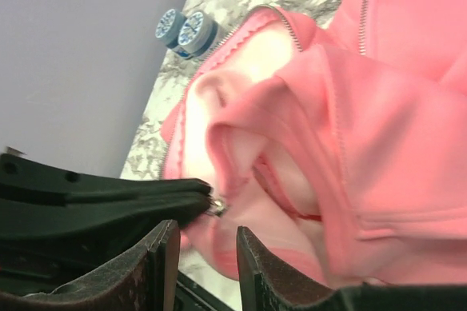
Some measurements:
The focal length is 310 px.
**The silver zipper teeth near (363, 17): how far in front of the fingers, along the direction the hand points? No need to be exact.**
19 cm

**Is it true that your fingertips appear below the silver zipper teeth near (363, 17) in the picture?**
Yes

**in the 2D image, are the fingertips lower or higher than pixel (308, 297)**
Higher

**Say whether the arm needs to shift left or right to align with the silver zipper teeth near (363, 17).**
Right

